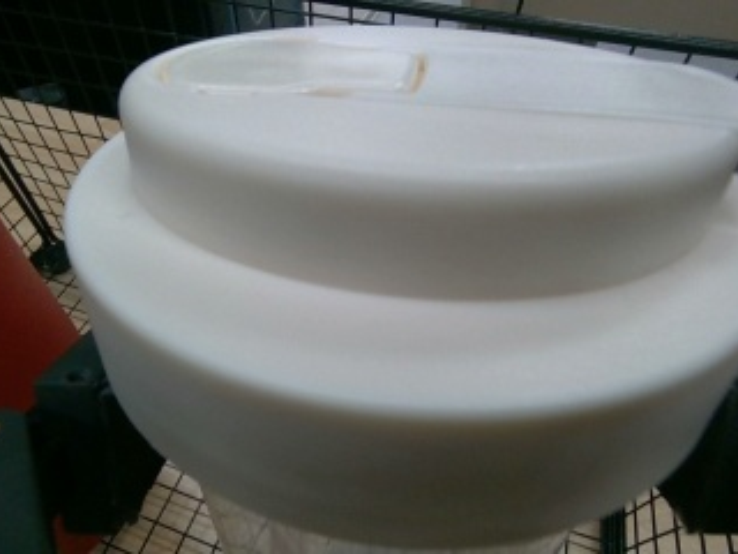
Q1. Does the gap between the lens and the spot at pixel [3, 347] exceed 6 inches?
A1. no

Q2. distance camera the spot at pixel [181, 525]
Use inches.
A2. approximately 7.8 inches

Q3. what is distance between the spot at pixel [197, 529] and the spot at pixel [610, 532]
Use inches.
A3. approximately 6.4 inches

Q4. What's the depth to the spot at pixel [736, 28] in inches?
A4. approximately 53.2 inches

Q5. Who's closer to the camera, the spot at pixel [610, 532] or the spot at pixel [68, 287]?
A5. the spot at pixel [610, 532]

